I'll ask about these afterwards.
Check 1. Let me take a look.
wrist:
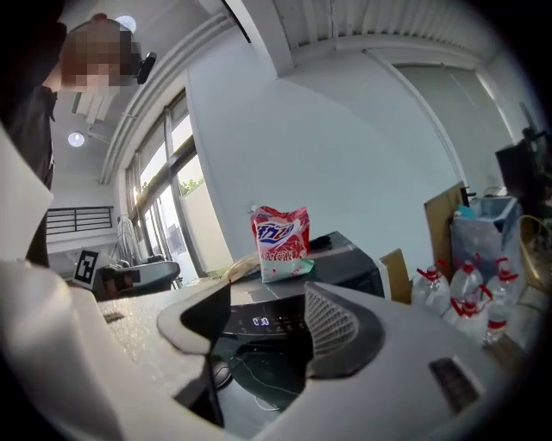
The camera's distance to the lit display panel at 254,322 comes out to 279 millimeters.
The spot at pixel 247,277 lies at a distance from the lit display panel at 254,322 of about 228 millimeters.
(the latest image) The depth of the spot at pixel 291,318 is 249 millimeters.
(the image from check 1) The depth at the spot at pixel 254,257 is 530 millimeters.
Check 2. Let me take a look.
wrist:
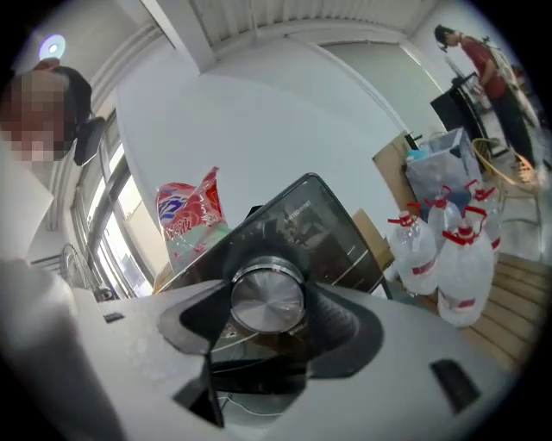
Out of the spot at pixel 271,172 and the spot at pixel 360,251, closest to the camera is the spot at pixel 360,251.
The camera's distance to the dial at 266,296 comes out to 102 millimeters.
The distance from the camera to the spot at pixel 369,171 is 815 millimeters.
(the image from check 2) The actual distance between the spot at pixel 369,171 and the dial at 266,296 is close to 1125 millimeters.
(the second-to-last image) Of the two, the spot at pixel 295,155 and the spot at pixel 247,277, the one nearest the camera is the spot at pixel 247,277.
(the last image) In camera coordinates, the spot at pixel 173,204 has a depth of 260 millimeters.
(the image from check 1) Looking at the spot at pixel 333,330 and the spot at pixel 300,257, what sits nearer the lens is the spot at pixel 333,330.
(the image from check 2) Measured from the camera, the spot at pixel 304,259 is 119 millimeters away.
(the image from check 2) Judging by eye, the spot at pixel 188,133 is 829 millimeters from the camera.
